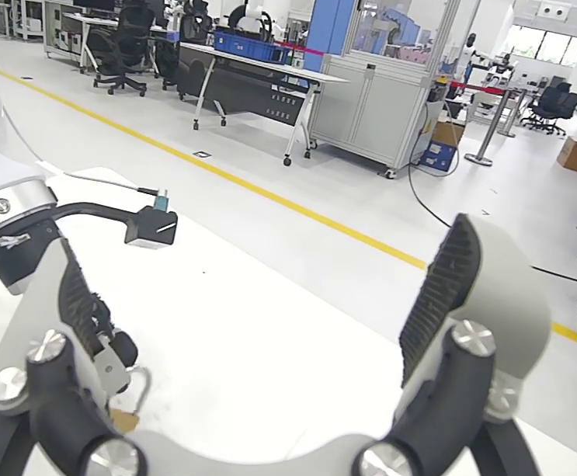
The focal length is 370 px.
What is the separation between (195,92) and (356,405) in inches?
153.94

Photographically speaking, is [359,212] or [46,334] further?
[359,212]

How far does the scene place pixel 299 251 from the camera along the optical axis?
1965mm

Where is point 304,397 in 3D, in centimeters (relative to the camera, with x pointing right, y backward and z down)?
(1.9, -41.5, 17.5)

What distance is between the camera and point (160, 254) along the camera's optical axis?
57.3 cm

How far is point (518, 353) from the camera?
0.087 metres

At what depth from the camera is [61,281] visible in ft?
0.310

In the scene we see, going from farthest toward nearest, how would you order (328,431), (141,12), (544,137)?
(544,137) > (141,12) > (328,431)

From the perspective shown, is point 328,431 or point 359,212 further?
point 359,212

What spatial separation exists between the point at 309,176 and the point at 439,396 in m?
2.819

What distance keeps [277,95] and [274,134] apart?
1.888 feet

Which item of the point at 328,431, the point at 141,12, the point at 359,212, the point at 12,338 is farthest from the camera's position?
the point at 141,12

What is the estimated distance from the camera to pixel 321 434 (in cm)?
38.3

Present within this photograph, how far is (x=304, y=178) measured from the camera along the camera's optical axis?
2784 millimetres

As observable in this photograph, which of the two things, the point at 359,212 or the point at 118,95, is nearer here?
the point at 359,212

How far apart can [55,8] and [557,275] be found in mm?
5789

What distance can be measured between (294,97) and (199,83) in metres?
1.305

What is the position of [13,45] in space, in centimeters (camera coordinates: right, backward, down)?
(-389.1, -461.7, -276.1)

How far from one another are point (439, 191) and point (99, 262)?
3001 mm

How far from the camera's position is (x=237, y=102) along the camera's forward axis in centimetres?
328.0

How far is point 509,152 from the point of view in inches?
178.46

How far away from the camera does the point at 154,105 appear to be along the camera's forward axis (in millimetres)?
3749

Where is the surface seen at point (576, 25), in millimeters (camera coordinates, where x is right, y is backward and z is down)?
(3960, -5225, -2902)
